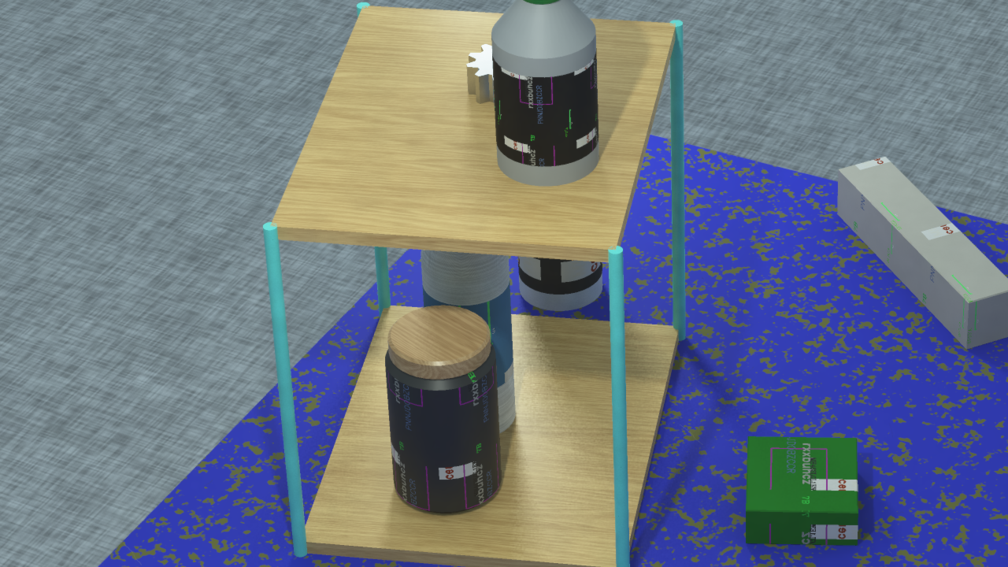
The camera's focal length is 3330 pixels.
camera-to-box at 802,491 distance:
2.2 m
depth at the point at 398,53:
2.3 m
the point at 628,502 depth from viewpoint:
2.3 m
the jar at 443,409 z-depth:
2.2 m
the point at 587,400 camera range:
2.4 m
